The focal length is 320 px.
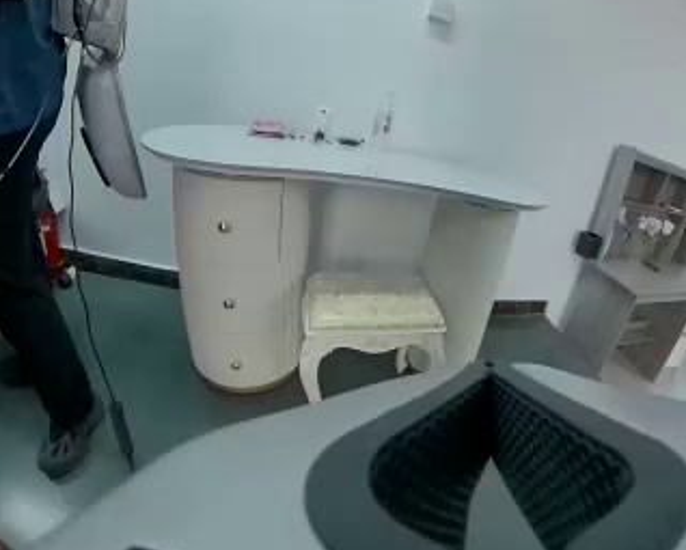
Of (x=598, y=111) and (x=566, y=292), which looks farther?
(x=566, y=292)

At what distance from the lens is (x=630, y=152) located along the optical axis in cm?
97.1

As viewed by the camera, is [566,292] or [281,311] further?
[566,292]

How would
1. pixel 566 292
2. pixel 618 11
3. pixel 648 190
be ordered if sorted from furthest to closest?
pixel 566 292
pixel 648 190
pixel 618 11

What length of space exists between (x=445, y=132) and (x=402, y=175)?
477mm

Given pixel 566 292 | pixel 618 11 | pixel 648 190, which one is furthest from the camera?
pixel 566 292

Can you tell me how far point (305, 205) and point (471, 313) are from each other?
610 millimetres

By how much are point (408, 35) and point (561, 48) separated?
0.662m

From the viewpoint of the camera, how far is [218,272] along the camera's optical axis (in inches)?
34.46

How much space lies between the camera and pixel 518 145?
1.122 m

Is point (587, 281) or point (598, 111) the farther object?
point (587, 281)

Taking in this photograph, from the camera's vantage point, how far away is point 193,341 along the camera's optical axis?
1089mm

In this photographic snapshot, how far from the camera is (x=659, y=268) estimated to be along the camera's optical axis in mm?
1165

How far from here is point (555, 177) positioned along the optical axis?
1.174m

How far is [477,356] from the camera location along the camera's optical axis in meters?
1.290

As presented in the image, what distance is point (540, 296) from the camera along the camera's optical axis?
58.52 inches

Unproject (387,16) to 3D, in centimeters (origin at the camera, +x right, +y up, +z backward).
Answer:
(8.4, 90.6, -94.8)

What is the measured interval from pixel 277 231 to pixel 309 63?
0.645 metres

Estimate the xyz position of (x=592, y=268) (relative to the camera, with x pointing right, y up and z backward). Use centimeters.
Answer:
(116.4, -1.5, -125.1)

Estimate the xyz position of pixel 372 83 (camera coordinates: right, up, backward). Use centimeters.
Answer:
(6.3, 68.3, -106.7)

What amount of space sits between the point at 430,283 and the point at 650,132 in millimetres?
1405

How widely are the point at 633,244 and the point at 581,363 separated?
68.0cm

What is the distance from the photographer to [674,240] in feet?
3.750
